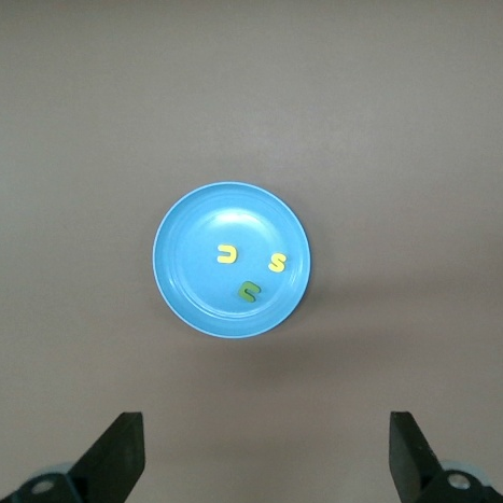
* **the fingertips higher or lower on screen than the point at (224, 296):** lower
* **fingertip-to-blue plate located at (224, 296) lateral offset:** 8 centimeters to the left
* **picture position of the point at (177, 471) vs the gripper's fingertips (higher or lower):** lower
